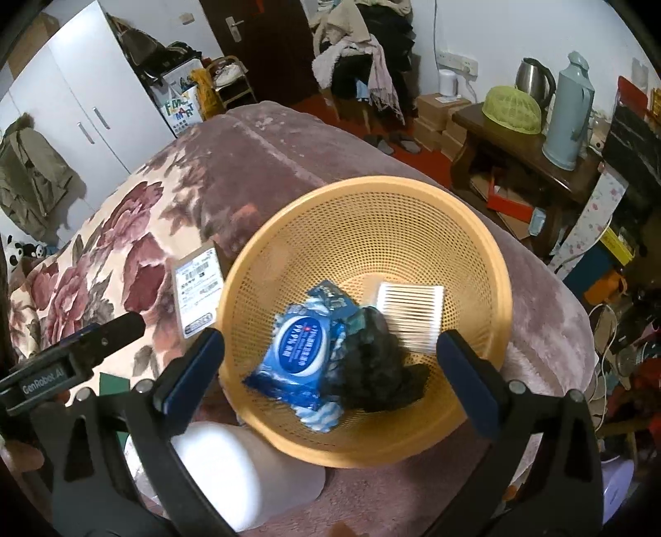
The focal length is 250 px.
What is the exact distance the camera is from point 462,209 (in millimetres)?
197

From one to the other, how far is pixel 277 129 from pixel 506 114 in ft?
2.522

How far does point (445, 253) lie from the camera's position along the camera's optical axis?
0.239 meters

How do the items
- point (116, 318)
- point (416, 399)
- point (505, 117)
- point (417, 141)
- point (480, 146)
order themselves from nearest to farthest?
point (116, 318) → point (416, 399) → point (505, 117) → point (480, 146) → point (417, 141)

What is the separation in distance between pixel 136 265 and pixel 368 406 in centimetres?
59.1

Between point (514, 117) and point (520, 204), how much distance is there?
1.104 ft

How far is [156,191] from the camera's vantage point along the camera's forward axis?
2.215ft

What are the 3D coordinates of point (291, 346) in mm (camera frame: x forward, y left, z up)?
(238, 35, -81)

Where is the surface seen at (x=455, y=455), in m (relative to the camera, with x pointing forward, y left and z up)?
(0.182, -0.134, -0.200)

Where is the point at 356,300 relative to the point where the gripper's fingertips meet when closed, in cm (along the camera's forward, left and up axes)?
(18.2, -3.5, -0.9)

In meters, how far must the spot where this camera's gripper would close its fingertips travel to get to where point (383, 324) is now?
0.087

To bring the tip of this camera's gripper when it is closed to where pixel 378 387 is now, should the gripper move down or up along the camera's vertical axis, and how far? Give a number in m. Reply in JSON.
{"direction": "down", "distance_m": 0.064}

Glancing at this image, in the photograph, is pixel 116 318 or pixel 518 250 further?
pixel 518 250

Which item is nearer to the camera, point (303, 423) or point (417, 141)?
point (303, 423)

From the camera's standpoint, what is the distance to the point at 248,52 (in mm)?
1501

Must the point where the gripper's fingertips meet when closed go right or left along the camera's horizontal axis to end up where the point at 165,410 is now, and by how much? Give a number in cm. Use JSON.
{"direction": "left", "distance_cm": 5.2}

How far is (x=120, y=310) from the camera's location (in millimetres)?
418

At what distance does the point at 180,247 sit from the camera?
1.550 feet

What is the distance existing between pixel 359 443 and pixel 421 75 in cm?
174.9

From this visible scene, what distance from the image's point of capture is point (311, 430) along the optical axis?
0.606ft

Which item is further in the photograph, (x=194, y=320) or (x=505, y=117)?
(x=505, y=117)

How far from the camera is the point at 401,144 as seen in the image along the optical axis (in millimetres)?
1318

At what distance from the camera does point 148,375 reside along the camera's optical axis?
0.329 metres

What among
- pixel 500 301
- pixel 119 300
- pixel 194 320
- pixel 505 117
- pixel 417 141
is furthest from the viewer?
pixel 417 141

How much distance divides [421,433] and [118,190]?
1381mm

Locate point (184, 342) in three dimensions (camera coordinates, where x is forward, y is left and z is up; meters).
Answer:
(0.265, 0.174, -0.096)

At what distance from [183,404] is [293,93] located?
8.338 ft
